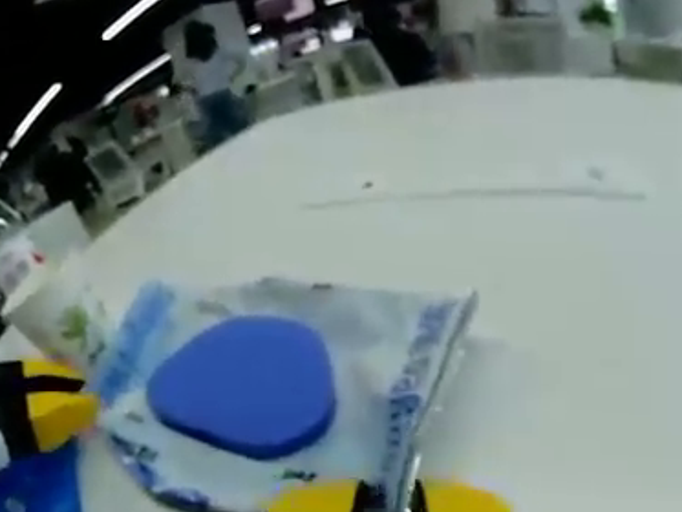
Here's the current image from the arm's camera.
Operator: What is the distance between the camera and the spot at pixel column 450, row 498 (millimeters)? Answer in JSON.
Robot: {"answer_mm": 81}
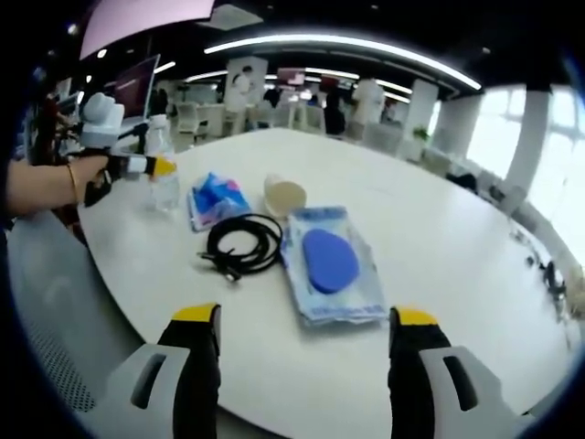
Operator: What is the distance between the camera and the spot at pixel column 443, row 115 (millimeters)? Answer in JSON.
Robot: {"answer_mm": 3791}
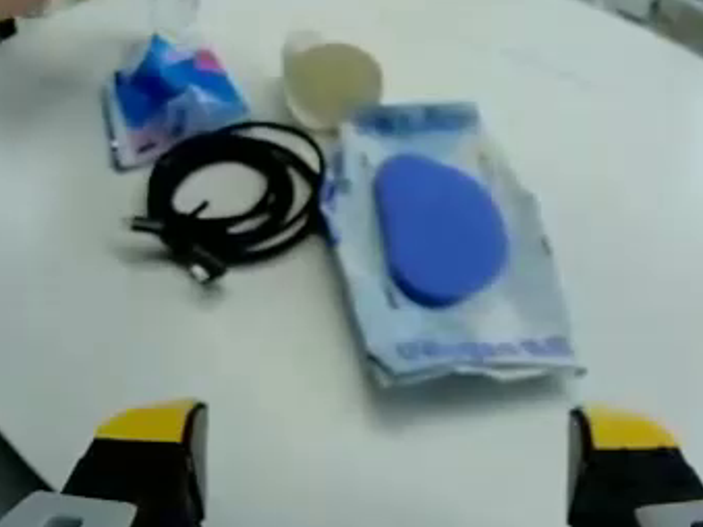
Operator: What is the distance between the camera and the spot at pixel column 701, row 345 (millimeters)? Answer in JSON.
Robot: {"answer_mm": 215}
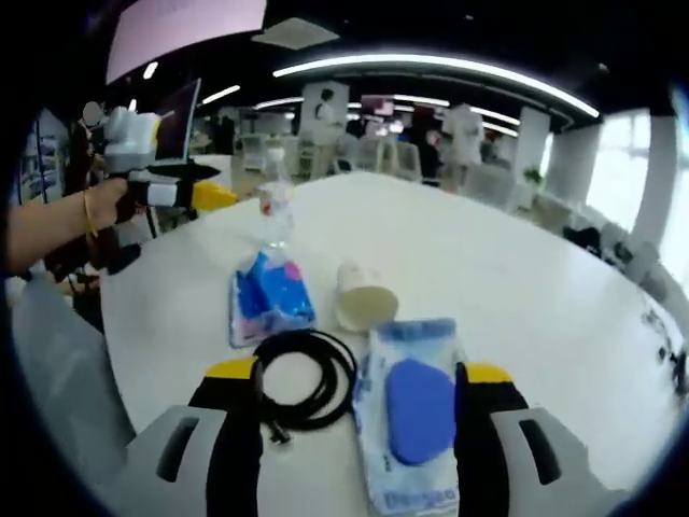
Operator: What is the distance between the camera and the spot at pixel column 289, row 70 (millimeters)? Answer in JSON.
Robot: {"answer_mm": 3594}
